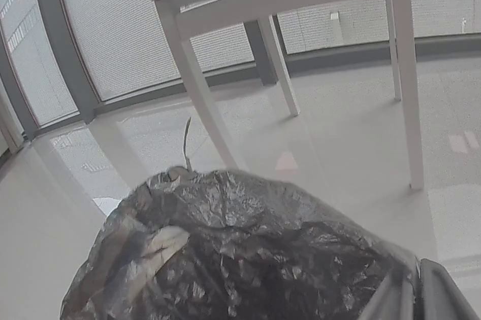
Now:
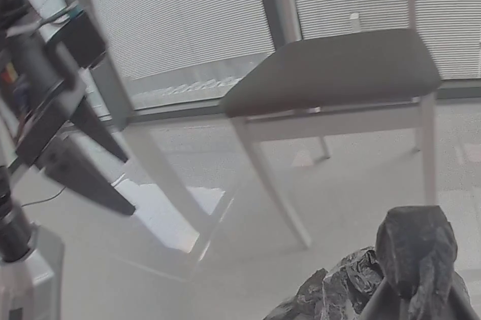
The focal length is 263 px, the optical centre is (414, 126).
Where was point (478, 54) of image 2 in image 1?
[460, 9]
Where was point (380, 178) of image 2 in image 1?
[355, 130]
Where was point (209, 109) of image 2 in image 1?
[174, 89]
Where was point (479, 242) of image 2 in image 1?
[480, 188]
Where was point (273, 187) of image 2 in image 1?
[210, 111]
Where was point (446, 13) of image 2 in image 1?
out of view
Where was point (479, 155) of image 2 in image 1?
[469, 102]
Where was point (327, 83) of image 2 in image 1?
out of view
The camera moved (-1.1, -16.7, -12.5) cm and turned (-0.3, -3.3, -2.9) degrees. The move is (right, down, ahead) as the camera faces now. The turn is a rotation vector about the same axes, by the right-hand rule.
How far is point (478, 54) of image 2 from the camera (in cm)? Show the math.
In image 1: (460, 9)
Lens distortion: too large to triangulate
Depth ≈ 118.5 cm
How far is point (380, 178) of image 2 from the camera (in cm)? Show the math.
In image 1: (355, 130)
Lens distortion: small
With the camera's turn undone = (355, 130) rotated by (0.3, 3.3, 2.9) degrees = (371, 126)
Parallax in y = 126 - 178 = -52 px
Pixels from centre = 126 - 126 = 0 px
Depth = (focal length · move down - pixels from centre · move ahead) / parallax = (263 · (-16.7) - 0 · (-12.5)) / (-52) = (-4392.1 - 0) / (-52) = -4392.1 / (-52) = 84.5 cm
